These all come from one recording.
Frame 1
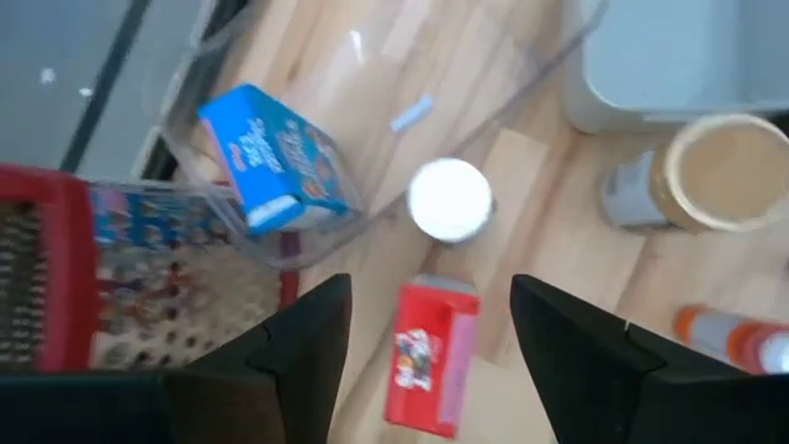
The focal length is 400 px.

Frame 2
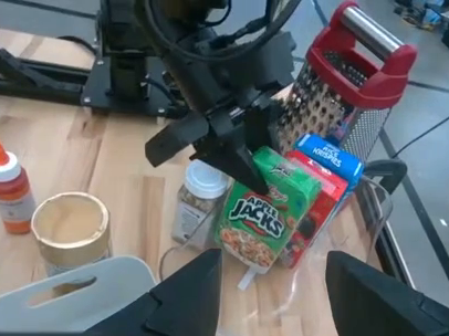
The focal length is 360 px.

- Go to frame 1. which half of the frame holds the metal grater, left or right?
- left
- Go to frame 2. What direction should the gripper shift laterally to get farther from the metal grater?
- left
